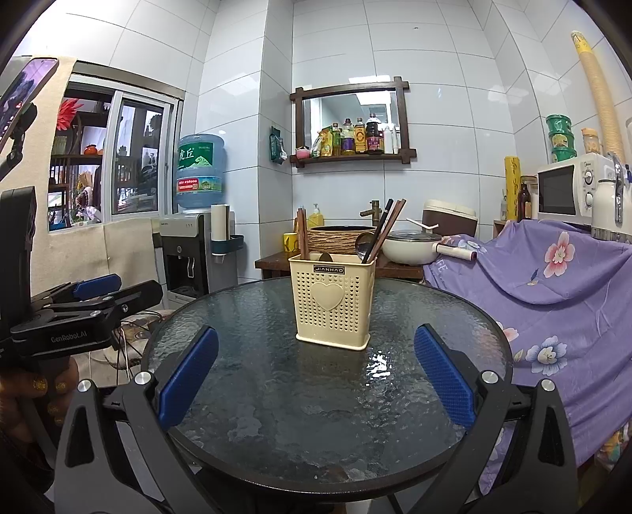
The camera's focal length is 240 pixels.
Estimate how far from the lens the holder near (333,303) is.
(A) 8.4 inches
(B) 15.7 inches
(B) 15.7 inches
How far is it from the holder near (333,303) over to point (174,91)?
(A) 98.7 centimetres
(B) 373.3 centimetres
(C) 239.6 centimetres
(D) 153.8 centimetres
(D) 153.8 centimetres
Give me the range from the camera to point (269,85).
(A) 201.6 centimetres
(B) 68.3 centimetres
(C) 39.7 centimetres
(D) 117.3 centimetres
(D) 117.3 centimetres
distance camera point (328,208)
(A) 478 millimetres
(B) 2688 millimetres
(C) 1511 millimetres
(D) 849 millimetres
(C) 1511 millimetres
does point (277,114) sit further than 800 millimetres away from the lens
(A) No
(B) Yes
(B) Yes
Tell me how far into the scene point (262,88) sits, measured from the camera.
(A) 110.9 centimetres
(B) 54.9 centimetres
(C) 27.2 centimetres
(A) 110.9 centimetres
